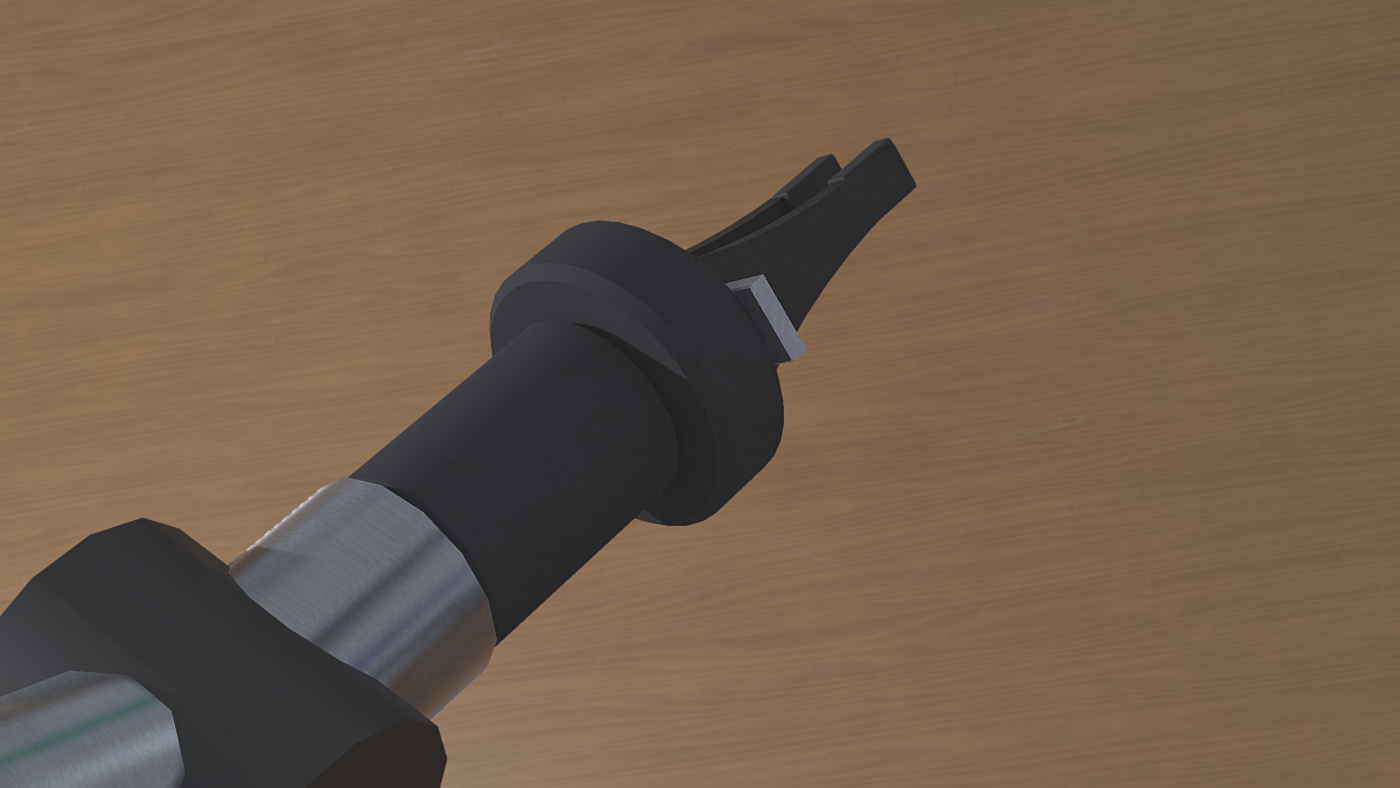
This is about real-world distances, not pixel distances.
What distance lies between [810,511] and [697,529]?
0.067 meters

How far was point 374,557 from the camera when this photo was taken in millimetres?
659

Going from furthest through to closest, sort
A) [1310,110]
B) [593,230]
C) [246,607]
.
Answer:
[1310,110], [593,230], [246,607]

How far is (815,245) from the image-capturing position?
0.765m

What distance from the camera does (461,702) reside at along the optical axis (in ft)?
5.467

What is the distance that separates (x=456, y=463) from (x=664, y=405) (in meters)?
0.060

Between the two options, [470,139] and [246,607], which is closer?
[246,607]

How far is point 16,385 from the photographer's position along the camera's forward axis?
1.803m

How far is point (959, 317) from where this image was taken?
66.91 inches

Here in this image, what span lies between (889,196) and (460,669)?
19.7 cm

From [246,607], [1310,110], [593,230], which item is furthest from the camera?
[1310,110]

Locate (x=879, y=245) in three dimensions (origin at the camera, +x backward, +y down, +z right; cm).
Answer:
(-172.7, -8.9, 10.8)

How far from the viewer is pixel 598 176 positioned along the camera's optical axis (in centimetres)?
178.1

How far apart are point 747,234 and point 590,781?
88.8cm

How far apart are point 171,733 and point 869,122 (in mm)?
1191

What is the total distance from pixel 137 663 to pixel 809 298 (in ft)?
0.725

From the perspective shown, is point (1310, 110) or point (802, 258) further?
point (1310, 110)

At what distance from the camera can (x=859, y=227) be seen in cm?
77.7

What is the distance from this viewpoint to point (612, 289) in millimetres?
710

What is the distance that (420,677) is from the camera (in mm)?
661

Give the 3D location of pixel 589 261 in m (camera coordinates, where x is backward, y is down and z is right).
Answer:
(-0.717, -0.033, -0.028)

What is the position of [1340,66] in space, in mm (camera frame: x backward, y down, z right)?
(-1715, -195, 382)
